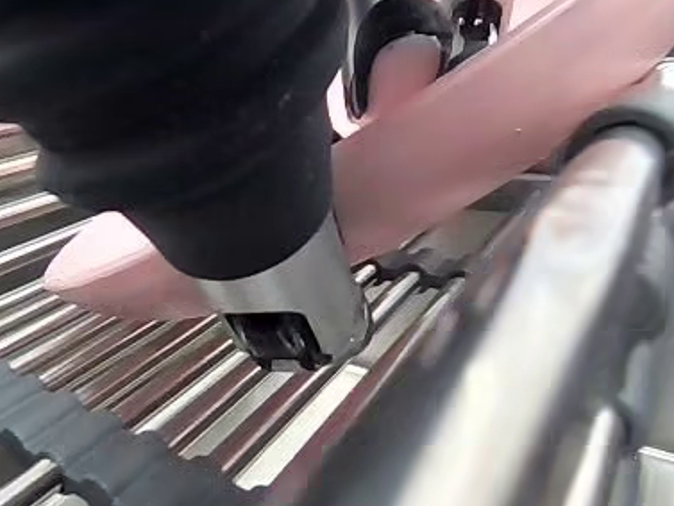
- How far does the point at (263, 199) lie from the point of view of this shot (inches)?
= 2.9
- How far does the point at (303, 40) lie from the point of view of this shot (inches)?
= 2.4
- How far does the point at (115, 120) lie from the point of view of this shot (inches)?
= 2.2
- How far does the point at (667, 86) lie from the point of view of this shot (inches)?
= 4.4
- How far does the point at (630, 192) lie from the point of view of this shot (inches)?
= 3.8
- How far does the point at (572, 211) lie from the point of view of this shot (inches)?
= 3.7
